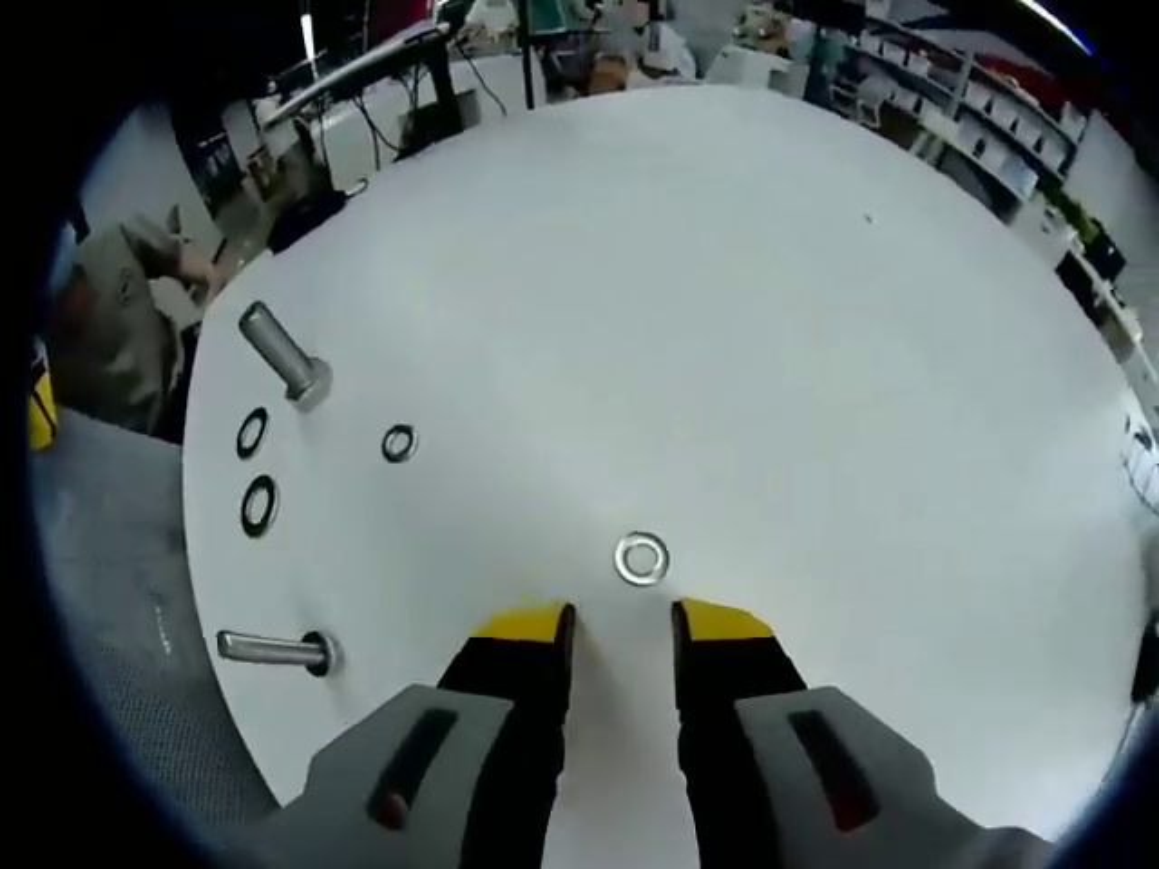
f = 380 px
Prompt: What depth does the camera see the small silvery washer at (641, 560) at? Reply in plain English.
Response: 13.8 cm.

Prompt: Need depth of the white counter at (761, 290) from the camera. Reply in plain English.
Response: About 20.8 cm.

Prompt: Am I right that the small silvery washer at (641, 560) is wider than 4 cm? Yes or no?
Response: no

